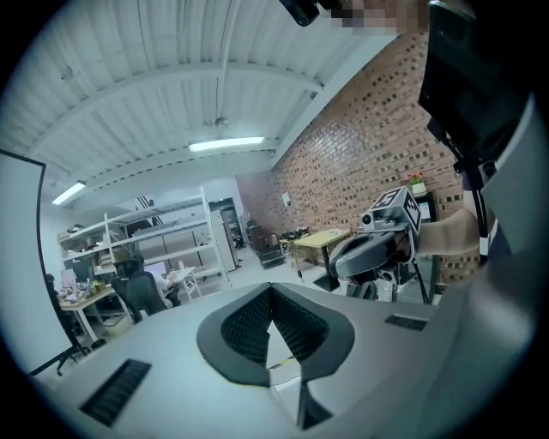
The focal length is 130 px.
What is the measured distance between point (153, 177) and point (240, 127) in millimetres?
2177

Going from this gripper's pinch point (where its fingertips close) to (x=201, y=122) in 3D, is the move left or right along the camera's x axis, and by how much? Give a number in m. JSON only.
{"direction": "left", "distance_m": 1.077}

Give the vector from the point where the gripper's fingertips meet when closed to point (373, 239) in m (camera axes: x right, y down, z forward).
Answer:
(0.143, -0.017, 0.046)

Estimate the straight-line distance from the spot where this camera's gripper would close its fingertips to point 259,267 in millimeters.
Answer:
3497

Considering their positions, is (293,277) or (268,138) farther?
(268,138)

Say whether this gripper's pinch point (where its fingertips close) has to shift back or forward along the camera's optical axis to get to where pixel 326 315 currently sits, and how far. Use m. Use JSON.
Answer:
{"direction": "back", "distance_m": 0.059}

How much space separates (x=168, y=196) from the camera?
14.808ft

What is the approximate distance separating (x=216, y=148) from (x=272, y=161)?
1.389 meters

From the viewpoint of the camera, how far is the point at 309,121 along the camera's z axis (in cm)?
173.8

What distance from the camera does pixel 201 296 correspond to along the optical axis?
5.507 ft

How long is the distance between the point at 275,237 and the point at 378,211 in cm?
357.7

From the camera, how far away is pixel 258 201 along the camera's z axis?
5.025 meters

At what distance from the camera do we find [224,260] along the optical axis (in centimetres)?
340.7

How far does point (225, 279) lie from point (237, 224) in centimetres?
462.4

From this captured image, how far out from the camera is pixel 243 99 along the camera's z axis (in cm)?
147.8

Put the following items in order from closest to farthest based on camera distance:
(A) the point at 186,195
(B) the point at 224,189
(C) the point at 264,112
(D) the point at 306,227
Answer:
(C) the point at 264,112 → (D) the point at 306,227 → (A) the point at 186,195 → (B) the point at 224,189

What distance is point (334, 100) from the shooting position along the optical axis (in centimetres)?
124.3

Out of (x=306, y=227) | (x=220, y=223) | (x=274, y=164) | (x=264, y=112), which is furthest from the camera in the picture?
(x=220, y=223)

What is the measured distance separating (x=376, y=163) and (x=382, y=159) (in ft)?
0.264

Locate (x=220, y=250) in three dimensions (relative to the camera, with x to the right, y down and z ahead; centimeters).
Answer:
(-135.2, 101.8, 340.1)

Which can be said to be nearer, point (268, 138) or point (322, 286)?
point (322, 286)

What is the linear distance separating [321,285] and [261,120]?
291.6 cm

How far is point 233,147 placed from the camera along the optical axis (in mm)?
2544

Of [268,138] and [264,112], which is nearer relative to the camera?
[264,112]

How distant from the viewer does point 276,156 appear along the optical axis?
9.640 ft

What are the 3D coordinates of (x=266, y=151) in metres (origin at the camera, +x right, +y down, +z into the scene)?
(-0.082, -1.620, 3.129)

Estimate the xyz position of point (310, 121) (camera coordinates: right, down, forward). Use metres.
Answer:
(0.642, -1.445, 1.704)
